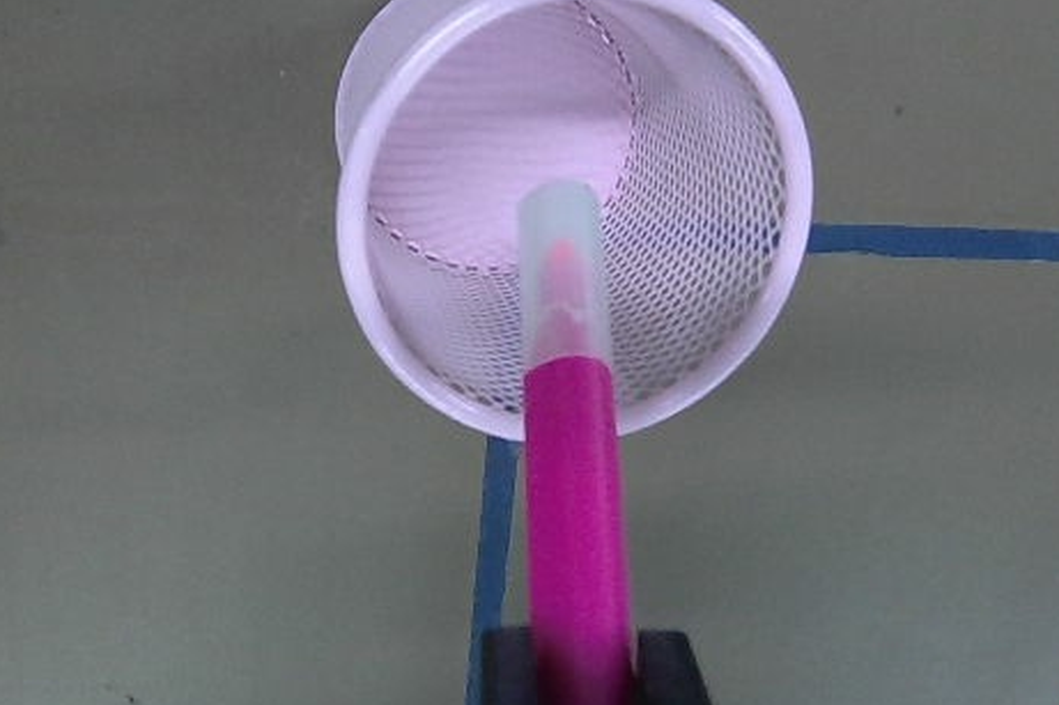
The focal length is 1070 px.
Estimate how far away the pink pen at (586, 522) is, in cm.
16.7
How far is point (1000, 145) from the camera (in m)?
0.320
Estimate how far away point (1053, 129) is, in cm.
32.1
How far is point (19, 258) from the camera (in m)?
0.274
